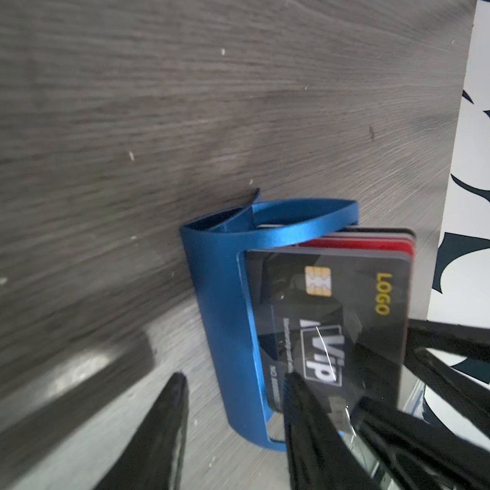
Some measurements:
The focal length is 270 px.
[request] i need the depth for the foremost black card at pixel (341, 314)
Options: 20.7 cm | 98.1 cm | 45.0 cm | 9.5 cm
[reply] 9.5 cm
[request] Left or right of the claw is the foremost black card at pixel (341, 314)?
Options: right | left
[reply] right
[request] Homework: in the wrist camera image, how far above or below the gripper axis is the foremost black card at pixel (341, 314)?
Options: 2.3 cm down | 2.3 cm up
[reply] 2.3 cm up
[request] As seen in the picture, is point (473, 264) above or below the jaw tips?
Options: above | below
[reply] above
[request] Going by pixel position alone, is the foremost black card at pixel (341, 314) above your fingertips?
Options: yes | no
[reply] yes
